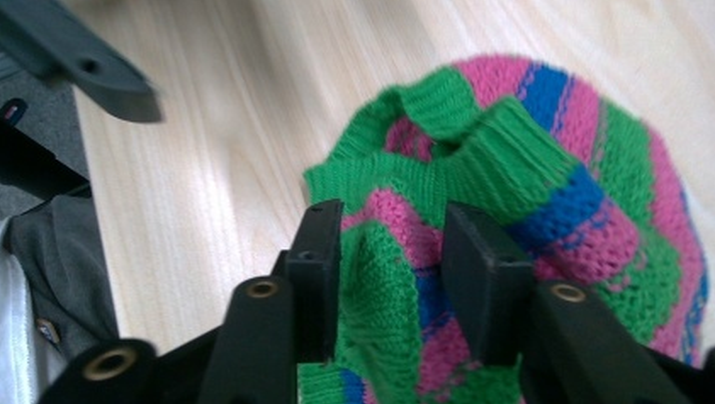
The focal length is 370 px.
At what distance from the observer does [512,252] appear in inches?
2.73

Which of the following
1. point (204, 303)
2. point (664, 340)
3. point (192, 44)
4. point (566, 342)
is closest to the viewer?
point (566, 342)

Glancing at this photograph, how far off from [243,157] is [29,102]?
1.205m

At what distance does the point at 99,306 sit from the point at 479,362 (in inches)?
10.96

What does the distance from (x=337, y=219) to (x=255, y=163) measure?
88 mm

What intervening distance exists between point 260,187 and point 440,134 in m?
0.083

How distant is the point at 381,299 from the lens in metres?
0.107

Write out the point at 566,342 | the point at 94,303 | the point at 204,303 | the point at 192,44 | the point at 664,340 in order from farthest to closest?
the point at 94,303 > the point at 192,44 > the point at 204,303 > the point at 664,340 > the point at 566,342

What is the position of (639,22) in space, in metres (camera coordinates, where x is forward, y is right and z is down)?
(0.159, 0.122, -0.078)

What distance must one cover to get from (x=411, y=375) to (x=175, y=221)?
0.119 metres

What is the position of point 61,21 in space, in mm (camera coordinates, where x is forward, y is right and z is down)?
(74, -60, -37)

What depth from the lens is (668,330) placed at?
0.081 meters

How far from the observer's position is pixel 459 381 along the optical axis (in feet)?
0.283

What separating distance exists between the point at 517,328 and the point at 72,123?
1208mm

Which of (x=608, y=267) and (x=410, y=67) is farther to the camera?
(x=410, y=67)

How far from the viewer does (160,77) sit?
0.184 m

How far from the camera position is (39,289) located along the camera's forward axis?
0.256 meters

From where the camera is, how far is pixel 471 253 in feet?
0.246

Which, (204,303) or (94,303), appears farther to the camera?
(94,303)

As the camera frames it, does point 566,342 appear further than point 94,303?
No

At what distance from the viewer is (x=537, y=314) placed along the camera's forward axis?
6.2cm

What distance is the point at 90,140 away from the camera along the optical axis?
0.179 m

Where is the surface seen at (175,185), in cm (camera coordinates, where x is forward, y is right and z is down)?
(16.7, -8.3, -0.7)
